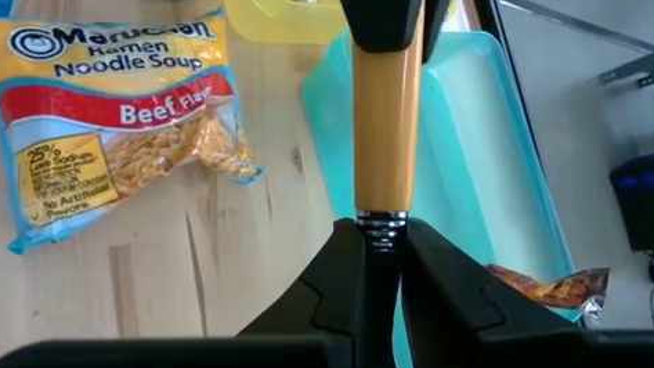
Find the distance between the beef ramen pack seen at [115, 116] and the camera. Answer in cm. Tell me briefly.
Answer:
Estimated at 21.8 cm.
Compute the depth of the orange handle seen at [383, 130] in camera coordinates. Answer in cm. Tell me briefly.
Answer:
Its depth is about 9.6 cm.
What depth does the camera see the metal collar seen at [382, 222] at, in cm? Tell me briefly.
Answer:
The metal collar seen at [382, 222] sits about 9.9 cm away.
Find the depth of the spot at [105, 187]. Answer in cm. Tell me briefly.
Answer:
Its depth is about 20.7 cm.
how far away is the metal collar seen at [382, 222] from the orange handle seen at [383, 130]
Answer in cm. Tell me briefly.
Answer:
I'd say 2.0 cm.
